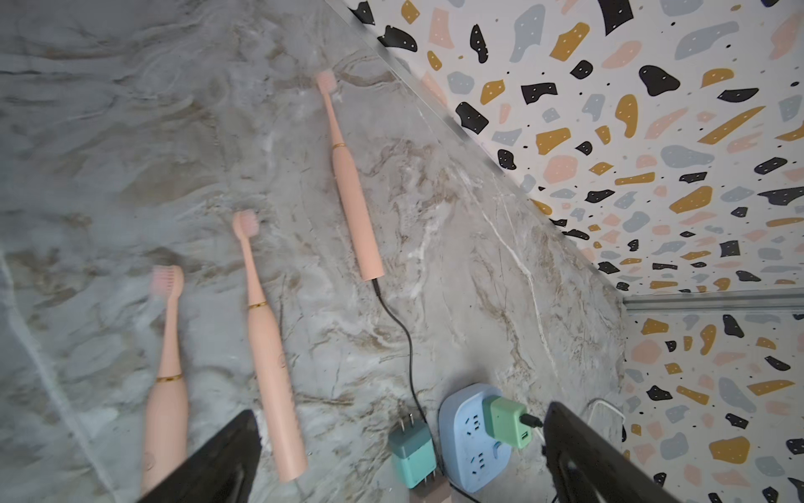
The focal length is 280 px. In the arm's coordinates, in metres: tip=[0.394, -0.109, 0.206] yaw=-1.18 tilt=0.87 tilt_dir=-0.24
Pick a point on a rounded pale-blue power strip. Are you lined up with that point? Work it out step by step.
Rounded pale-blue power strip: pixel (468, 439)
Going straight down, the gripper lands at: (278, 363)
Offset right in the picture ≈ 0.213 m
Offset up in the picture ≈ -0.094 m
Picture right, in the arm's axes = (cos(yaw), sin(yaw)) = (cos(-1.18), sin(-1.18)) = (0.381, -0.925)
Picture up, in the arm's axes = (-sin(yaw), cos(yaw)) = (0.925, 0.381)
Move = offset right × picture right + offset up × picture up = 0.213 × (0.381, -0.925) + (-0.094) × (0.925, 0.381) = (-0.006, -0.233) m
Goal = tip + move = (0.394, -0.109) + (-0.006, -0.233) = (0.388, -0.342) m
Length of the move = √((-0.006)² + (-0.233)²) = 0.233 m
Lined up (within 0.02 m)? 0.233 ≥ 0.02, so no
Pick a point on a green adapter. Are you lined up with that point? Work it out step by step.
Green adapter: pixel (506, 421)
Going straight down, the gripper lands at: (278, 363)
Offset right in the picture ≈ 0.238 m
Offset up in the picture ≈ -0.072 m
Picture right, in the arm's axes = (cos(yaw), sin(yaw)) = (cos(-1.18), sin(-1.18)) = (0.381, -0.925)
Picture up, in the arm's axes = (-sin(yaw), cos(yaw)) = (0.925, 0.381)
Move = offset right × picture right + offset up × picture up = 0.238 × (0.381, -0.925) + (-0.072) × (0.925, 0.381) = (0.024, -0.248) m
Goal = tip + move = (0.394, -0.109) + (0.024, -0.248) = (0.418, -0.357) m
Length of the move = √(0.024² + (-0.248)²) = 0.249 m
Lined up (within 0.02 m)? 0.249 ≥ 0.02, so no
